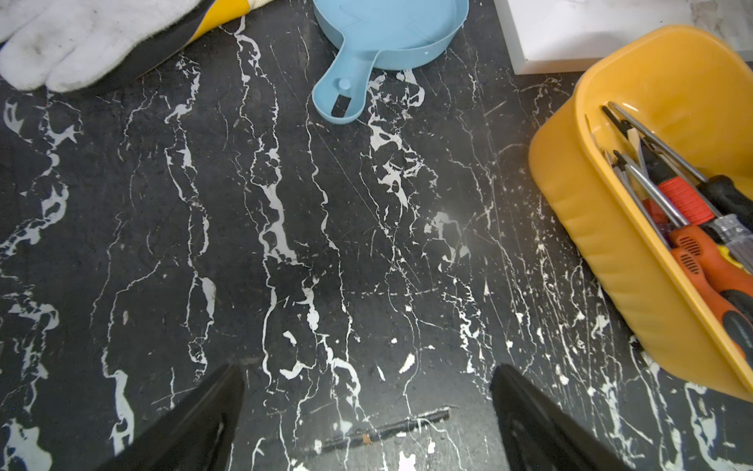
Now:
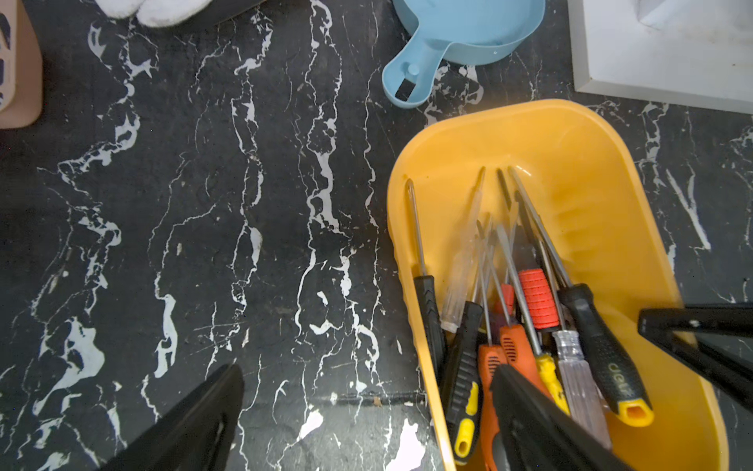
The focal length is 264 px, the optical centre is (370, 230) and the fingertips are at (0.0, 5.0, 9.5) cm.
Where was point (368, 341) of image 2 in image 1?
[346, 374]
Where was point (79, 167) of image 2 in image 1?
[5, 252]
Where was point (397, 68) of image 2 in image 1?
[329, 86]
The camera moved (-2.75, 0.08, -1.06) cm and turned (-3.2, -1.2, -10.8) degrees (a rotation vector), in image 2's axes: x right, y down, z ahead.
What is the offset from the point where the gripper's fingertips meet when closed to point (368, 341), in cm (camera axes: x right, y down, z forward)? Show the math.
In image 1: (346, 374)
Lens distortion: small
Corrected for the turn = (346, 374) rotated by (3.2, 1.2, 10.8) degrees = (328, 349)
Parallax in x = 328 − 368 = -40 px
Pixels from centre = 328 − 370 = -42 px
Depth = (focal length × move right − pixels from centre × move ahead) / parallax = (264 × (-2.75) − (-42) × (-1.06)) / (-40) = (-726 − 44.52) / (-40) = -770.52 / (-40) = 19.3 cm
Right of the camera ≈ -0.1 cm
Down from the camera ≈ 7.6 cm
From the fingertips = (right, down, depth) − fingertips = (-0.1, 7.6, 19.3) − (0.0, 5.0, 9.5) = (-0.1, 2.6, 9.8) cm
Would the fingertips close on that exact spot? no
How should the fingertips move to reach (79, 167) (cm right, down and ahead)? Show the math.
In image 1: (5, 252)
Lens distortion: small
Corrected for the turn = (5, 252) rotated by (3.2, 1.2, 10.8) degrees = (23, 170)
Parallax in x = 23 − 79 = -56 px
Pixels from centre = 23 − 370 = -347 px
Depth = (focal length × move right − pixels from centre × move ahead) / parallax = (264 × (-2.75) − (-347) × (-1.06)) / (-56) = (-726 − 367.82) / (-56) = -1093.82 / (-56) = 19.5 cm
Right of the camera ≈ -21.6 cm
Down from the camera ≈ -4.4 cm
From the fingertips = (right, down, depth) − fingertips = (-21.6, -4.4, 19.5) − (0.0, 5.0, 9.5) = (-21.6, -9.4, 10.0) cm
Would the fingertips close on that exact spot? no
